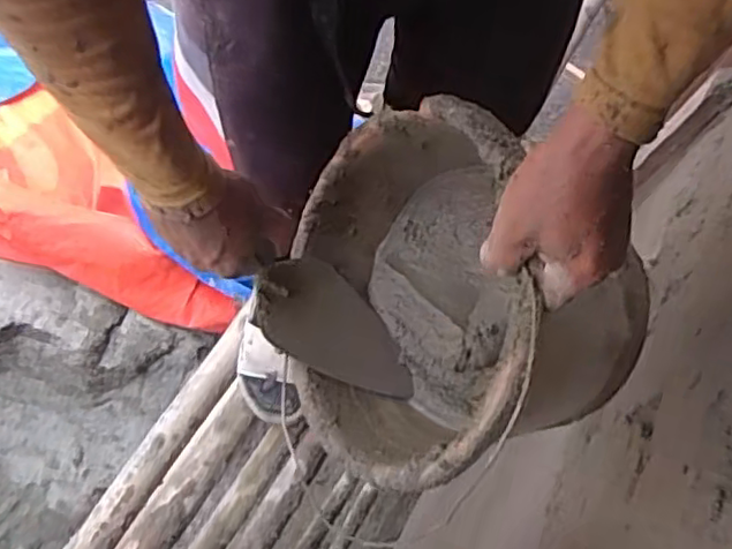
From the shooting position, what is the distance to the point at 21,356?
2086 mm

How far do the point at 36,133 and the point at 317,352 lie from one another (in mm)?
1850

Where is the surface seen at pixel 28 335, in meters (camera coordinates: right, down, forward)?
(-0.944, 0.169, 2.005)

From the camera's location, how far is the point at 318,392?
58.5cm

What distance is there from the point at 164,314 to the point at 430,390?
1.664m

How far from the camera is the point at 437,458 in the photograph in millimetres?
452

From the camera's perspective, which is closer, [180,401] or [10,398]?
[180,401]

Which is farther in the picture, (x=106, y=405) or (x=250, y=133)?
(x=106, y=405)

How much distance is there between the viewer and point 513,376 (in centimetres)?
41.4

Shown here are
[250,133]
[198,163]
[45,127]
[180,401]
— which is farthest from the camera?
[45,127]

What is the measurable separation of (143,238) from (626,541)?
5.534 ft

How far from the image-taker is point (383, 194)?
24.75 inches

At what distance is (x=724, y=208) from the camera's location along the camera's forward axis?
0.872 m

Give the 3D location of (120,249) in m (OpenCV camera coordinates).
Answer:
(-0.684, -0.069, 1.997)

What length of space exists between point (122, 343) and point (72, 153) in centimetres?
58.0

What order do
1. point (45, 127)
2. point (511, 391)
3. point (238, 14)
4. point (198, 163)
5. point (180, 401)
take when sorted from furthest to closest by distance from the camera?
point (45, 127) > point (180, 401) > point (238, 14) > point (198, 163) > point (511, 391)

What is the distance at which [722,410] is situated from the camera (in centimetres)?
57.7

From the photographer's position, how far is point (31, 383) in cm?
227.1

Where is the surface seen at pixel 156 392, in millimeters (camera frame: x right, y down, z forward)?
(-681, 384, 2328)

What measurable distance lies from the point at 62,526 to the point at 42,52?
2.512m

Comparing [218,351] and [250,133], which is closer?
[250,133]

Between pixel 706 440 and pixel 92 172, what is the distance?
1.933 metres

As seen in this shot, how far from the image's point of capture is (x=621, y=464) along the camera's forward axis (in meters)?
0.727
